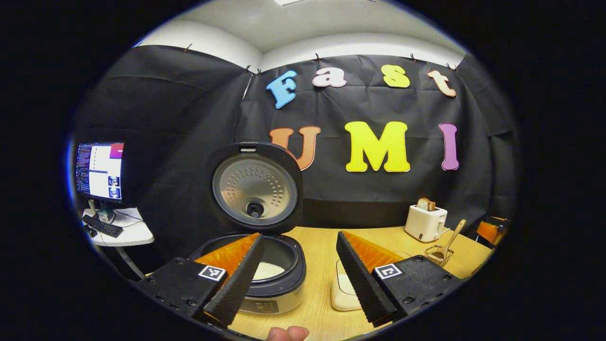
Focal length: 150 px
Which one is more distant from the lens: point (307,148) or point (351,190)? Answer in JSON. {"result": "point (307,148)"}
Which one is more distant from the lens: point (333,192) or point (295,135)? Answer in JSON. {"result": "point (295,135)"}
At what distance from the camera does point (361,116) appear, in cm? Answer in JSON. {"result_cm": 69.0}
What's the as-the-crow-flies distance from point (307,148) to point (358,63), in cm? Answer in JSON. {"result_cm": 74.7}
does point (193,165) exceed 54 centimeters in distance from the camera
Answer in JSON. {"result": true}
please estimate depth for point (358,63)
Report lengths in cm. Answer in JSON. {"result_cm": 68.2}
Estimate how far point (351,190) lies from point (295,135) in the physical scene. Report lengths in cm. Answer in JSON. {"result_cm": 47.4}
